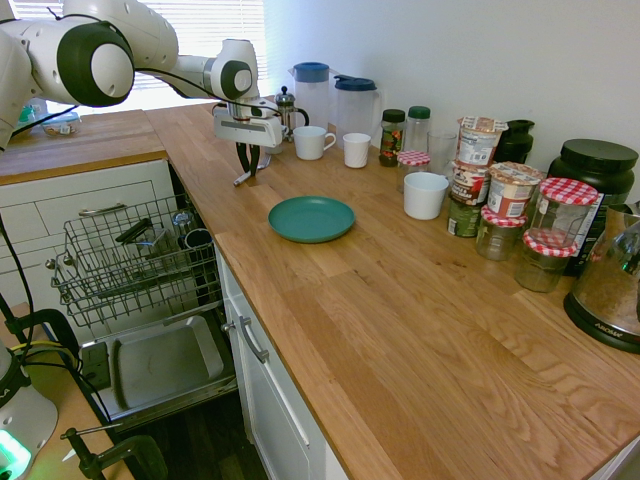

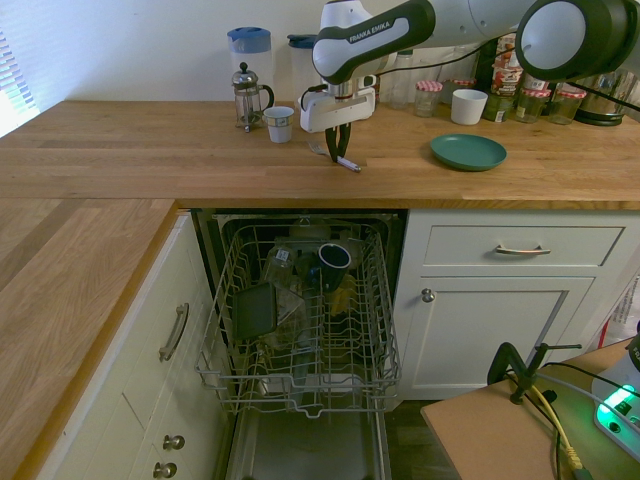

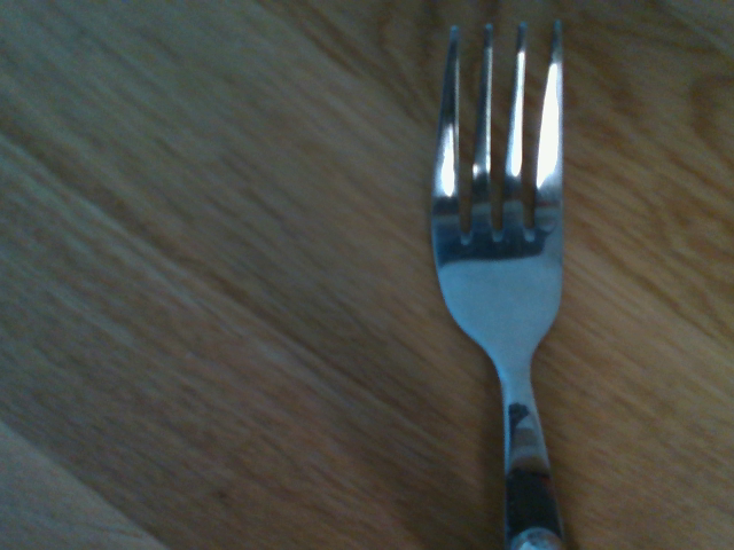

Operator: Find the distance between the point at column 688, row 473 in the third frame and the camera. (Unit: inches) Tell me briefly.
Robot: 5.7 in, roughly.
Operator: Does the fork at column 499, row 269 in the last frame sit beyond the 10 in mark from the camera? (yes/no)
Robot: no
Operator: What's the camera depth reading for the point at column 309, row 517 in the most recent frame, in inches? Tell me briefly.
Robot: Somewhere near 5.7 in.
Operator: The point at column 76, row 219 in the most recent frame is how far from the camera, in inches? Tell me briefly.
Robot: Depth: 5.9 in.
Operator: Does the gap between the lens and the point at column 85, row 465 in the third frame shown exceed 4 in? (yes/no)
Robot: yes
